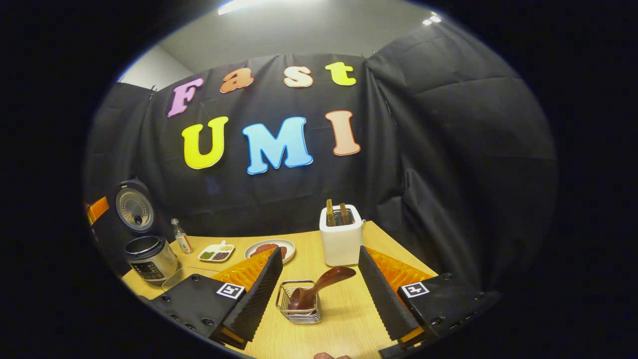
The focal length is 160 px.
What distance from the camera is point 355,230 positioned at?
416mm

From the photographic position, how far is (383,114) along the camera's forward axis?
0.895m

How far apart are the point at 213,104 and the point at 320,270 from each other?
1.103 metres

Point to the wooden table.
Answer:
(344, 319)

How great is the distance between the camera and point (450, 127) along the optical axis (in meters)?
0.511

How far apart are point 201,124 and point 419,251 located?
151.0cm

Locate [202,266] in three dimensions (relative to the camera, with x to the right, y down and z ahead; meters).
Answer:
(-0.472, 0.371, 0.412)

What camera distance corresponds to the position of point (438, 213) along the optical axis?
632 millimetres

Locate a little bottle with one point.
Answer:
(183,242)

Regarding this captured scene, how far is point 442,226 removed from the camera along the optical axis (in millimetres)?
592

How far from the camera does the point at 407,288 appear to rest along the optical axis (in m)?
0.060

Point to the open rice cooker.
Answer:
[148,255]

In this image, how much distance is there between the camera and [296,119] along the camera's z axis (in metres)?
0.835

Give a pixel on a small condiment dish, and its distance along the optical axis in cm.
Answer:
(215,252), 52.6 cm

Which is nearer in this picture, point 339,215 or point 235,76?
point 339,215

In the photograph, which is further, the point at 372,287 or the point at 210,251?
the point at 210,251

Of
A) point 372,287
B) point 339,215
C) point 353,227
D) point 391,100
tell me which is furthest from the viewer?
point 391,100

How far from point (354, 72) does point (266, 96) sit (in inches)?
26.87

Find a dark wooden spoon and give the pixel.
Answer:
(319, 285)

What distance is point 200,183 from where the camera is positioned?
0.716 metres

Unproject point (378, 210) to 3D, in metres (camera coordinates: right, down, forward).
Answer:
(0.355, 0.196, 0.960)

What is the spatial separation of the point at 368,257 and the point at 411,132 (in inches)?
35.11

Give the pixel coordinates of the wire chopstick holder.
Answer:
(299, 305)
